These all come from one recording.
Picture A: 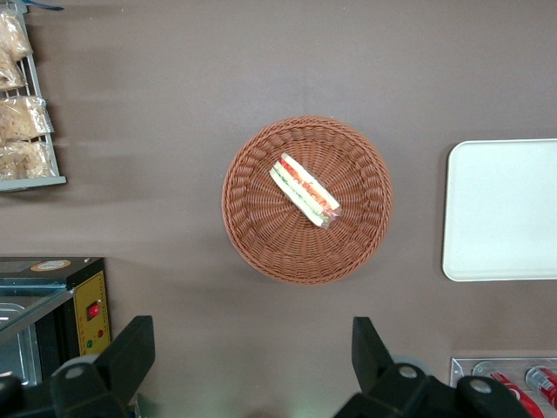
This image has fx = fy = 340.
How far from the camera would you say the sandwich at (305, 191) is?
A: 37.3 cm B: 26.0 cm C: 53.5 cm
C
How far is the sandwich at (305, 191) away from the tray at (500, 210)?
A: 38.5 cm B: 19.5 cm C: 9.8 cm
A
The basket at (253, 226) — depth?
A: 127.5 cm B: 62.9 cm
B
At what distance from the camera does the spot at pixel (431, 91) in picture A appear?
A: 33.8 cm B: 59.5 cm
B
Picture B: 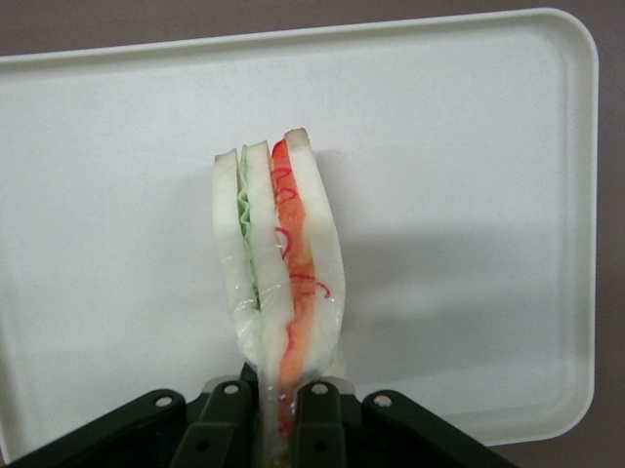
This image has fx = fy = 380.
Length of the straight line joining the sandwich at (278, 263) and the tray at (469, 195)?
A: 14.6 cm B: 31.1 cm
A
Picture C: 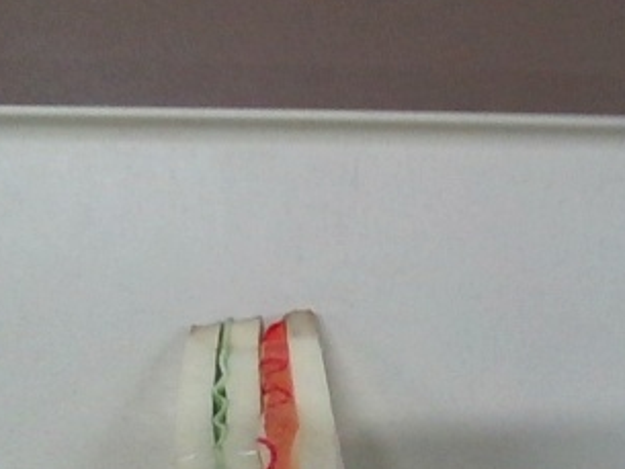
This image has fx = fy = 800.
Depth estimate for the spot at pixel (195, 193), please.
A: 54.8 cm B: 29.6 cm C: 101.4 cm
B
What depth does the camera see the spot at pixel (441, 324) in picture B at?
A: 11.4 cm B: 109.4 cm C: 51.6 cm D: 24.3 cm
D
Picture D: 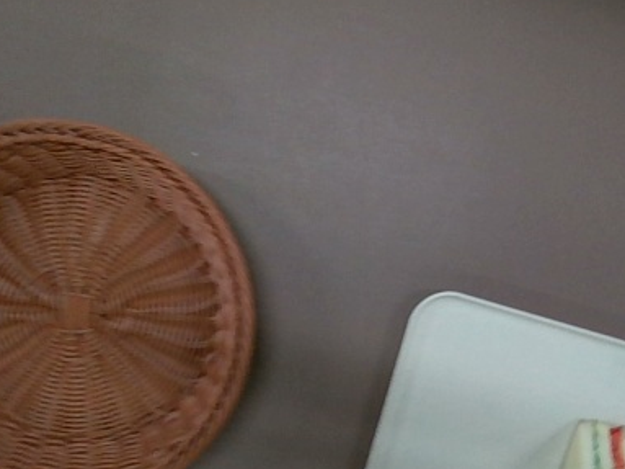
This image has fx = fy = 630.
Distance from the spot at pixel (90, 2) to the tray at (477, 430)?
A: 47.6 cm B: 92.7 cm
A
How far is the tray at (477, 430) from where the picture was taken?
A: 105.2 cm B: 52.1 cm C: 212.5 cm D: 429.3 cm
B
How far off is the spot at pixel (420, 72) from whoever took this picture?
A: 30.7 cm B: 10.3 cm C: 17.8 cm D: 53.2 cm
D
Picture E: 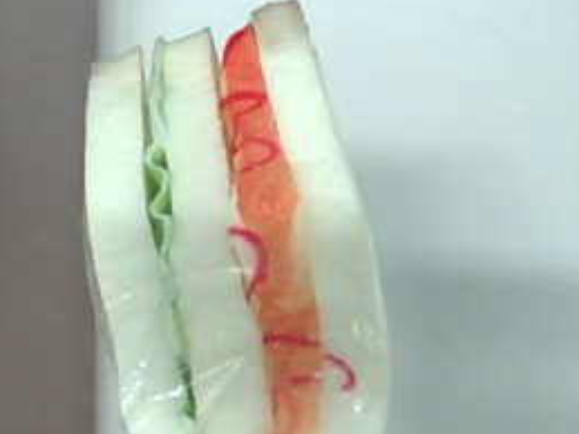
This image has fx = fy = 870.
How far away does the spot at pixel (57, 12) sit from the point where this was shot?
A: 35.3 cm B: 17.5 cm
A
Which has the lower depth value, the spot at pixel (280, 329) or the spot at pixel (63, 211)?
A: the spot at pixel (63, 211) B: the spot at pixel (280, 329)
B
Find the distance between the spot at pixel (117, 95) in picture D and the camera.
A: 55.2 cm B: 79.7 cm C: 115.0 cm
A
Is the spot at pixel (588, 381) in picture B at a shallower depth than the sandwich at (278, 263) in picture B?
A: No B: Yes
A
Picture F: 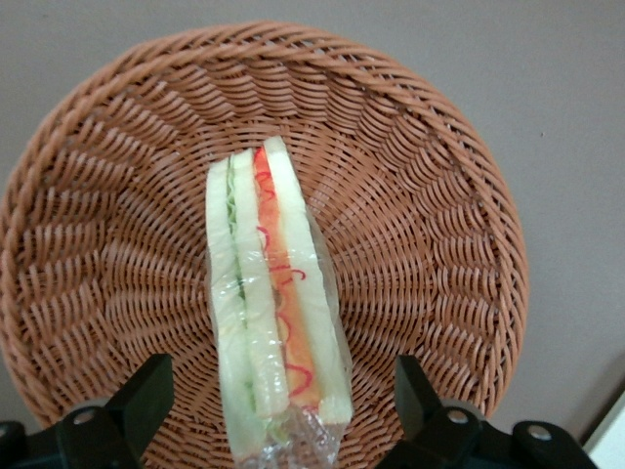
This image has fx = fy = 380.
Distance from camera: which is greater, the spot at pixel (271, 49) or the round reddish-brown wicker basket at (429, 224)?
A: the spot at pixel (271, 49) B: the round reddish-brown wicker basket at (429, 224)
B
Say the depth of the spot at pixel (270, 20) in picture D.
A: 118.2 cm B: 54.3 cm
B
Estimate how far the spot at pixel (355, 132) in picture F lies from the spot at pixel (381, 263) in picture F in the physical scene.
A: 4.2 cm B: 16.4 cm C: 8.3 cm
C
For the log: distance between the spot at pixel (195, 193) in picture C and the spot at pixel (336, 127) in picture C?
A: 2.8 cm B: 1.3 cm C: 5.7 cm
C
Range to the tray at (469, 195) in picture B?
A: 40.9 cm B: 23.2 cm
B
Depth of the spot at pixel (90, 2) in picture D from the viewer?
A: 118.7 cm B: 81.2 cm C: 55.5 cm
C
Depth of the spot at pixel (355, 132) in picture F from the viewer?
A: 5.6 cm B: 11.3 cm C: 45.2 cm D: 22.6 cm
D
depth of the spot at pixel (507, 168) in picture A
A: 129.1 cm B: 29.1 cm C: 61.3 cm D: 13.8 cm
C
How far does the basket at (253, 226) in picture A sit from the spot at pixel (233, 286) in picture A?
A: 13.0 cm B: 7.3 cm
A
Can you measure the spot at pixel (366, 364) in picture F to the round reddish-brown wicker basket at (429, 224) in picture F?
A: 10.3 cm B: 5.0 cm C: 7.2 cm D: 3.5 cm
A
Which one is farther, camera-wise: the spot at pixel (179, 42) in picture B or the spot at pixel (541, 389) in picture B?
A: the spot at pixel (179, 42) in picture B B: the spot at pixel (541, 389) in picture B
B
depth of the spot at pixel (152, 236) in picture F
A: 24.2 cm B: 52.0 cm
A
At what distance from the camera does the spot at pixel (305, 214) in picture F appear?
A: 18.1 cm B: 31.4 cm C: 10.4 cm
A
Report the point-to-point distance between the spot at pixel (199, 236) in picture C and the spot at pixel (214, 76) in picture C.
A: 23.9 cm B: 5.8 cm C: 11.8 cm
B
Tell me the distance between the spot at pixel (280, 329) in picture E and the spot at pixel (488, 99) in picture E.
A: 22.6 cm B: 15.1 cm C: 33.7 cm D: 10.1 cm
A
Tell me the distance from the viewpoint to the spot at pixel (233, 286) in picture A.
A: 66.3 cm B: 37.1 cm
A
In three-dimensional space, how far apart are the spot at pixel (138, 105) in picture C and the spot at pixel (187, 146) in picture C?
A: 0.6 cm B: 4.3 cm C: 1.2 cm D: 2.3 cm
D
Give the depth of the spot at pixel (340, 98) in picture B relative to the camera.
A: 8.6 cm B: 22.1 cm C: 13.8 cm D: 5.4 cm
B
